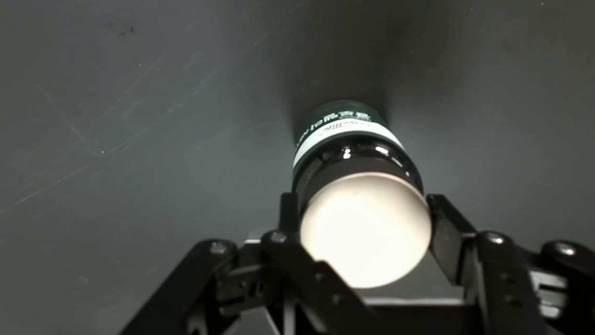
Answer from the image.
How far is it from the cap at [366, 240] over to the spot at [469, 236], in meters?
The distance is about 0.039 meters.

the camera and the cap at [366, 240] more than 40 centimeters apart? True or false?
false

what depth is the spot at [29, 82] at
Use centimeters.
Close to 25.6 centimeters.

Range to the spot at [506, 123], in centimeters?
Around 25.4 centimeters.

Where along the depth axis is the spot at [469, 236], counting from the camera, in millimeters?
Maybe 128 millimeters.

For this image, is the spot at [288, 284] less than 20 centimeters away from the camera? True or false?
true

